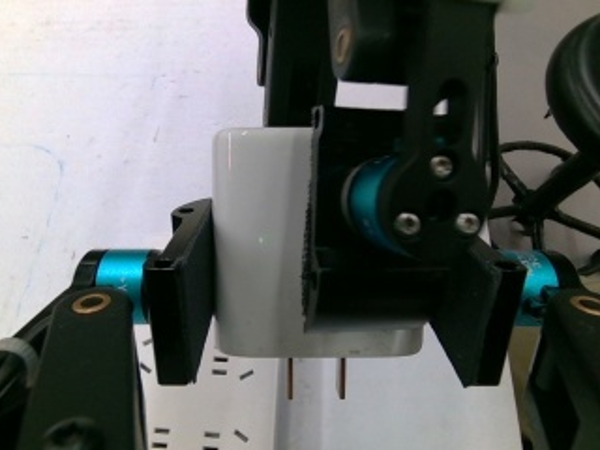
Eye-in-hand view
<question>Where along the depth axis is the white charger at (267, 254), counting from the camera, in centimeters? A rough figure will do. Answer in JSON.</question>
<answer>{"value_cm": 9}</answer>
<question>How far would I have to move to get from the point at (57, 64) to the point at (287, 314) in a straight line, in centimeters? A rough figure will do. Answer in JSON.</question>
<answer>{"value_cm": 35}</answer>
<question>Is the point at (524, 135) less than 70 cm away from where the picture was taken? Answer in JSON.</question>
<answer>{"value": false}</answer>
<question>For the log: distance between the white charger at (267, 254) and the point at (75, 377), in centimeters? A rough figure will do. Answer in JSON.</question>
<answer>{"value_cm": 4}</answer>
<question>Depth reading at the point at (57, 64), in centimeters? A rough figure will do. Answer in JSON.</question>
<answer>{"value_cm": 33}</answer>
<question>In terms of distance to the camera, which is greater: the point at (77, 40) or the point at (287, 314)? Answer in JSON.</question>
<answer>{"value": "point at (77, 40)"}</answer>
